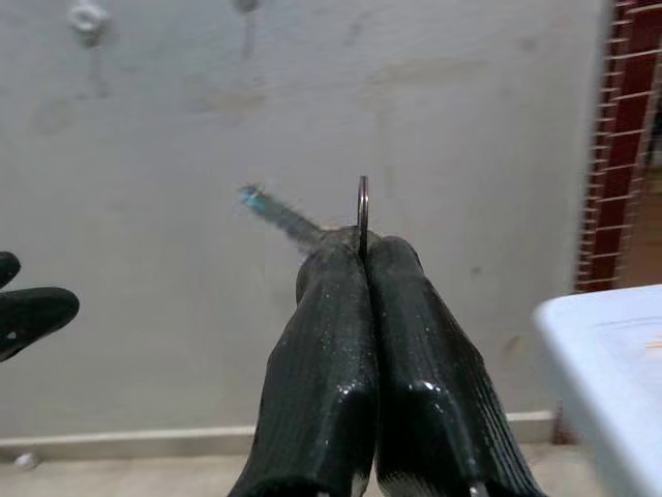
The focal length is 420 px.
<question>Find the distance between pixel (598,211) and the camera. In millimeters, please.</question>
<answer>636 millimeters</answer>
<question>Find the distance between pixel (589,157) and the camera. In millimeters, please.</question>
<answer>598 millimeters</answer>
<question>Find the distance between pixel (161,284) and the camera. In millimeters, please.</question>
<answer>785 millimeters</answer>
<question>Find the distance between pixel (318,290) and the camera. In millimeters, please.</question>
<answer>71 millimeters</answer>
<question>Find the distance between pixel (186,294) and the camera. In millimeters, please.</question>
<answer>784 millimeters</answer>
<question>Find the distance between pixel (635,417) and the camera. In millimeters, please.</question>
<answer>204 millimeters</answer>
